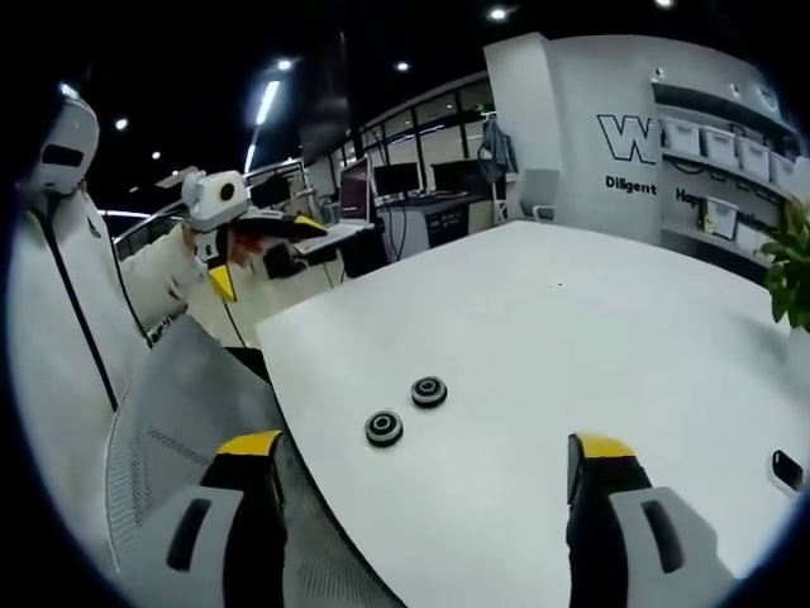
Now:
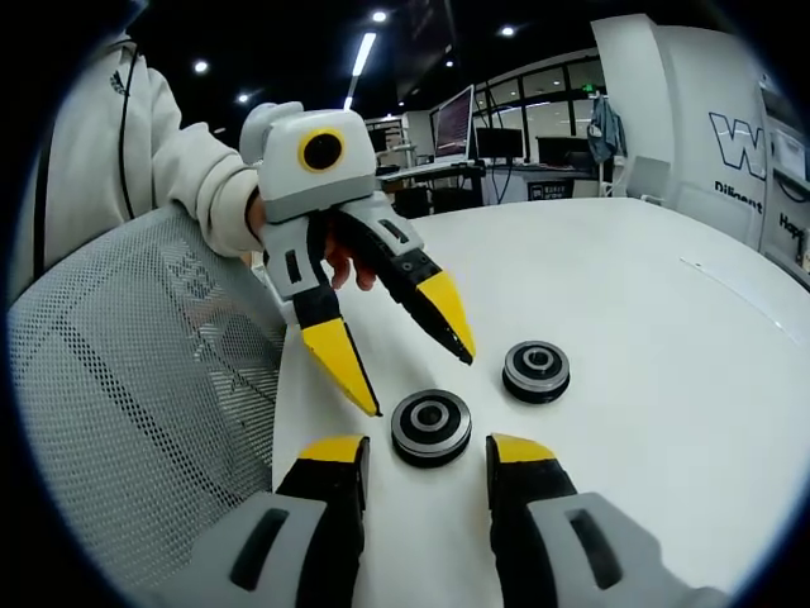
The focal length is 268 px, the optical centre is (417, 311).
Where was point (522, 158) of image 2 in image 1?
[418, 190]
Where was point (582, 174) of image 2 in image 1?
[476, 196]
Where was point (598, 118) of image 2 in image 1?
[487, 141]
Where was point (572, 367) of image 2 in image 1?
[449, 387]
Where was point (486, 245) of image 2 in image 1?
[392, 309]
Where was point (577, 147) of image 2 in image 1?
[470, 170]
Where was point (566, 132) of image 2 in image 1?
[459, 155]
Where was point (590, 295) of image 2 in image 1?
[462, 338]
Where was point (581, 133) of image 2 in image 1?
[473, 155]
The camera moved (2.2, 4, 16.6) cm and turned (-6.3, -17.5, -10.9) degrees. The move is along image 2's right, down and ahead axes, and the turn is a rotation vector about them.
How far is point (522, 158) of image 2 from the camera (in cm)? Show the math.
Match in image 1: (418, 190)
Lens distortion: too large to triangulate
Estimated depth ~ 237.0 cm
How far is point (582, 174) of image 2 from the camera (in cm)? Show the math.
Match in image 1: (476, 196)
Lens distortion: too large to triangulate
Estimated depth ~ 173.3 cm
